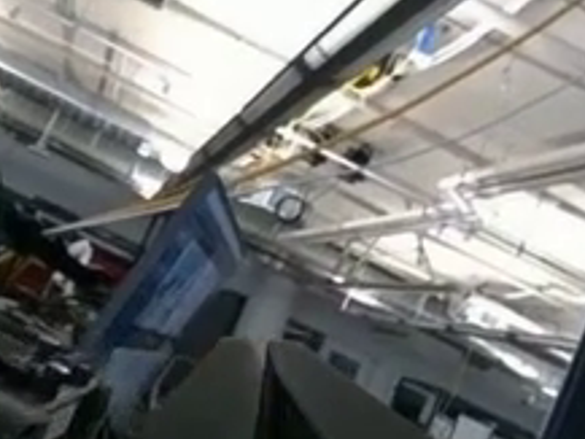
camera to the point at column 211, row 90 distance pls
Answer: ~4.71 meters
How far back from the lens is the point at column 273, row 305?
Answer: ~4.97 meters
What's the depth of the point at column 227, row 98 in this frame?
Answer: ~4.69 meters
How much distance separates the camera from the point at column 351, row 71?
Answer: ~2.88 meters
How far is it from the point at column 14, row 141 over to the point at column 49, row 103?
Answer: ~0.31 meters
